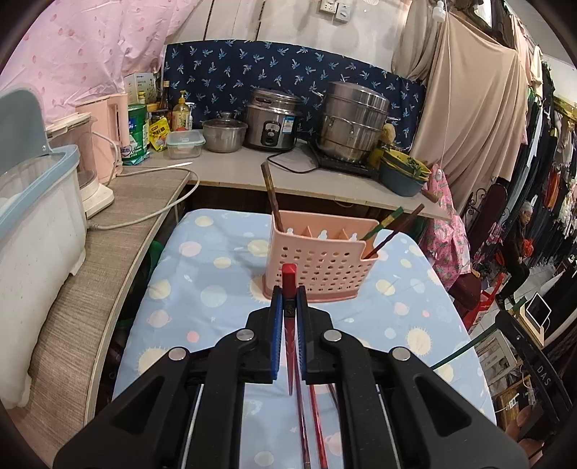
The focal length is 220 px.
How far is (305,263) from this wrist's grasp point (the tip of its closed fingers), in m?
0.202

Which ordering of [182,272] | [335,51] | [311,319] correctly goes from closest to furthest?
[311,319]
[182,272]
[335,51]

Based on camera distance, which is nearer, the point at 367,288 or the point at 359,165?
the point at 367,288

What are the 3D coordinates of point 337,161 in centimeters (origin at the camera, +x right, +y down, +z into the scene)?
(19.2, -29.1, 84.7)

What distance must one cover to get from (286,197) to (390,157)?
46.5 centimetres

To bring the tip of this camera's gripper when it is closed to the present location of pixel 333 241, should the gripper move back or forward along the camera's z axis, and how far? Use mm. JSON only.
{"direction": "forward", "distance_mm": 172}

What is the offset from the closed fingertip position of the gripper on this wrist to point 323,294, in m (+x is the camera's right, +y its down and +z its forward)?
(0.062, 0.074, 0.252)

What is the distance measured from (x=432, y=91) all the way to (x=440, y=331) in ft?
3.930

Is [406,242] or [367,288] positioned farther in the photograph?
[406,242]

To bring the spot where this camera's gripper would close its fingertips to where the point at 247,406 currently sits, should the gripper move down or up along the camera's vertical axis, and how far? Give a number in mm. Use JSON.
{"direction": "down", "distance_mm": 194}

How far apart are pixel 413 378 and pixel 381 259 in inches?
20.10

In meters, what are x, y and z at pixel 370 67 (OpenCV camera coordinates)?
(0.435, -0.887, 0.876)

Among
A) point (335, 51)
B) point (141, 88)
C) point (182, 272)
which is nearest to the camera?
point (182, 272)

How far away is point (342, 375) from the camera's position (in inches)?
2.19

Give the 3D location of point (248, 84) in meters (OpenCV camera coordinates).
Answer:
(-0.204, -0.749, 0.919)

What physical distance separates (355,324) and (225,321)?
0.224 metres

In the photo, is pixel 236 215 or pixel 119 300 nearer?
pixel 119 300

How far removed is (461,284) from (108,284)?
4.562ft

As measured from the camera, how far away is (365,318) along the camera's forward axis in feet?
1.219

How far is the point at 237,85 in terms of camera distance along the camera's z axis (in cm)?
91.9

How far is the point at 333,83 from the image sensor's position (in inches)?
28.55

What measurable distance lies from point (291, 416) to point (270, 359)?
0.254 m

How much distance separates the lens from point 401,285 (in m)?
0.457

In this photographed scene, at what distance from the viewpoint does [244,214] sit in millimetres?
569

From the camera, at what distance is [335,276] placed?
1.166 feet

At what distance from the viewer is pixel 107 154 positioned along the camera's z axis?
1.382ft

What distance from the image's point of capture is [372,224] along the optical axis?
1.241 feet
